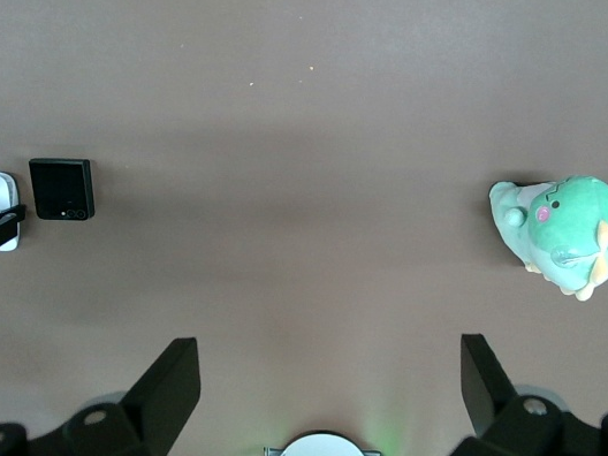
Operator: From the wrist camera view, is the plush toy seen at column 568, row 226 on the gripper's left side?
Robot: No.
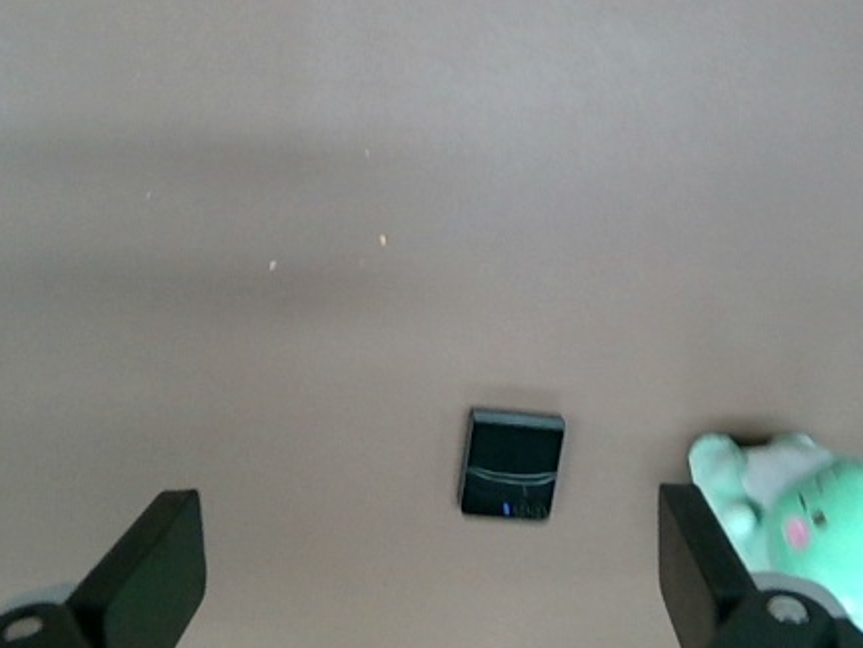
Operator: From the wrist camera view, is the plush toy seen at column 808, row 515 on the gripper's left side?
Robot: No.
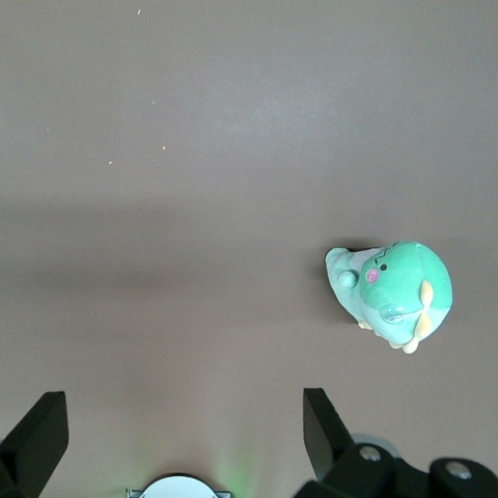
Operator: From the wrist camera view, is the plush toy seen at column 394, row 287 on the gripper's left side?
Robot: No.
